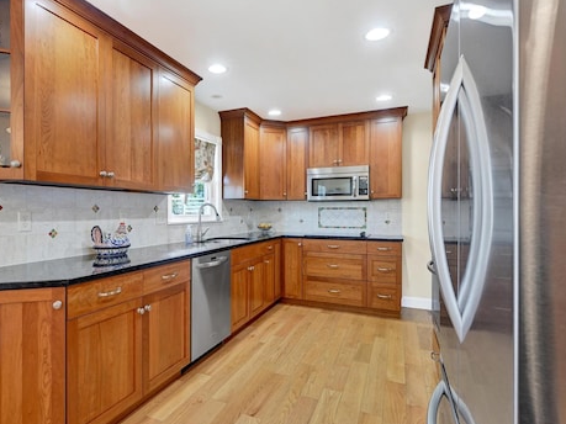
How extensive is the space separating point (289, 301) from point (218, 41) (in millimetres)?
3281

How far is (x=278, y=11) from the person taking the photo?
203 centimetres

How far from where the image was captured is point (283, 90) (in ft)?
11.3

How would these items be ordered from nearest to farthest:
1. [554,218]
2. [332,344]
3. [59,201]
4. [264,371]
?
1. [554,218]
2. [59,201]
3. [264,371]
4. [332,344]

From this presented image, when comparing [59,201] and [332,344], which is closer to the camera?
[59,201]

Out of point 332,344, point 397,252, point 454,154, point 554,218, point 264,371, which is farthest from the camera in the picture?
point 397,252

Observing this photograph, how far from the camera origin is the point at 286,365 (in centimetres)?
273

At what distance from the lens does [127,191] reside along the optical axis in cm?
260

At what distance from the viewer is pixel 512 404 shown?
58cm

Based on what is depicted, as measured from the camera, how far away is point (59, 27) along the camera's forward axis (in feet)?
5.65

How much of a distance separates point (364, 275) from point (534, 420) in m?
3.69

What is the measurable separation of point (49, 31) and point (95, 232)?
4.14 feet

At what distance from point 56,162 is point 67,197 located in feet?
1.67

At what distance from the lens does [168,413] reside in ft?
6.54

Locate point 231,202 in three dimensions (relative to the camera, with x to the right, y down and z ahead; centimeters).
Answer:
(-71, -12, 441)

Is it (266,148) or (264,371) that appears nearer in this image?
(264,371)

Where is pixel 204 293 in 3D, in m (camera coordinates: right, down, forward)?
(-0.65, 0.66, 2.66)

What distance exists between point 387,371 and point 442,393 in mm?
1704

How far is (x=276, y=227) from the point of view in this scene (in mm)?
5178

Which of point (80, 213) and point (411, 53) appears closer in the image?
point (80, 213)

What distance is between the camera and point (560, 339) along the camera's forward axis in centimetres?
51

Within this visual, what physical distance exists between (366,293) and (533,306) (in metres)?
3.73

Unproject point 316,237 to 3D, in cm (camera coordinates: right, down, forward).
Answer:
(39, 32, 433)
